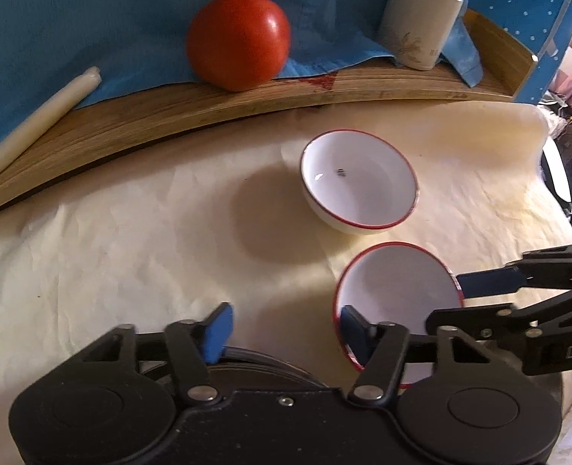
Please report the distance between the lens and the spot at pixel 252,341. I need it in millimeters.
about 168mm
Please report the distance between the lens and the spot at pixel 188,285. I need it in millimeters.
about 181mm
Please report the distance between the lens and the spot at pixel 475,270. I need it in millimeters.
about 202mm
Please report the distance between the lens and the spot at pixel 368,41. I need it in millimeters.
about 209mm
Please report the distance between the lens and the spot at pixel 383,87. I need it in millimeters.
about 202mm
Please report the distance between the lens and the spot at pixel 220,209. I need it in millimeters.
about 208mm
